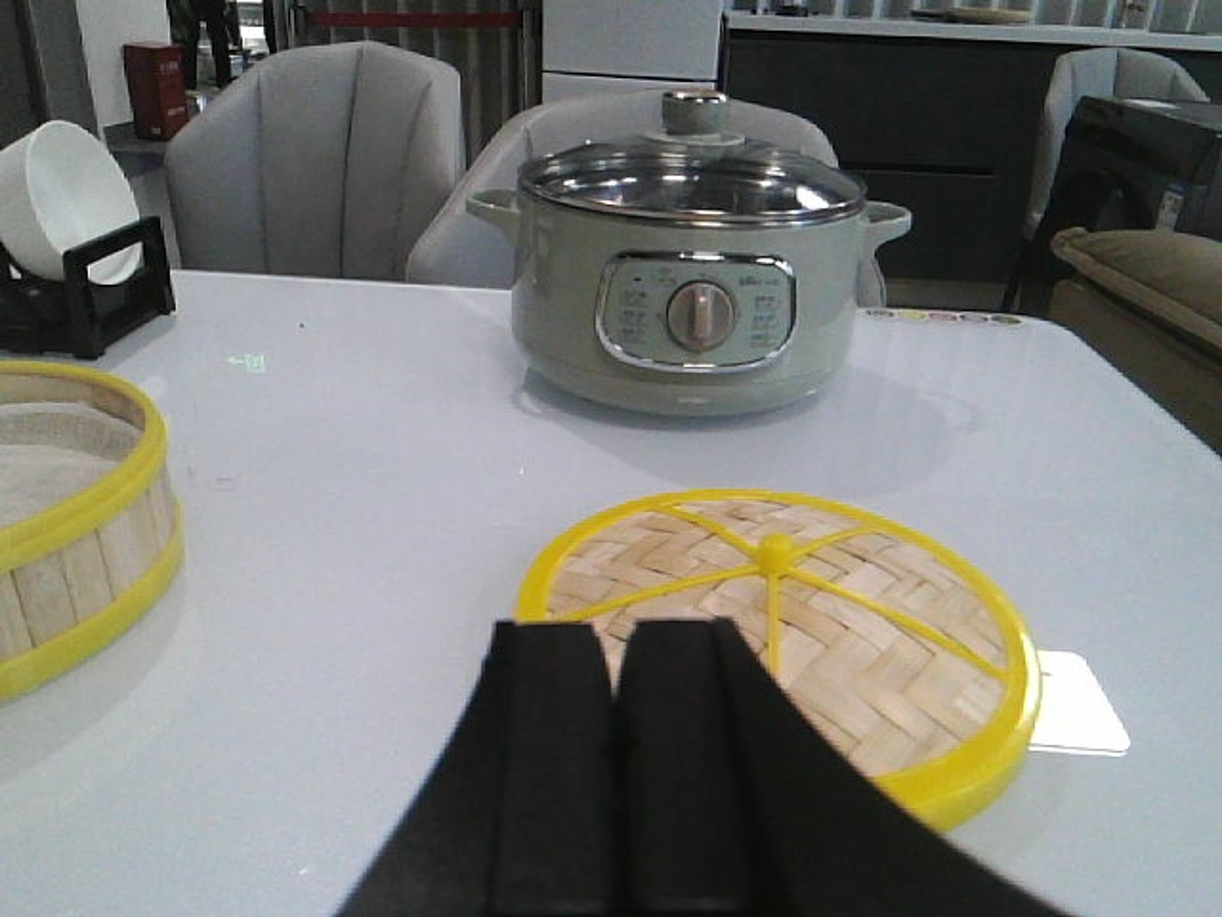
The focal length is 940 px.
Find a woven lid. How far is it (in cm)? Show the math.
Pixel: (888, 639)
Opposite edges: (586, 520), (1030, 728)
Apparent size = √((1030 - 586)² + (728 - 520)²) = 490 px
Real size ≈ 21.3 cm
Distance = focal length × real size / apparent size = 940 × 21.3 / 490 = 40.9 cm
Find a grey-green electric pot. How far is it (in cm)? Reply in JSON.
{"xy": [684, 276], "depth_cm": 55.2}
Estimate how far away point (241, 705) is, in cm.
36.9
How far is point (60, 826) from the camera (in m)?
0.314
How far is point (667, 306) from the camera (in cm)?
55.8
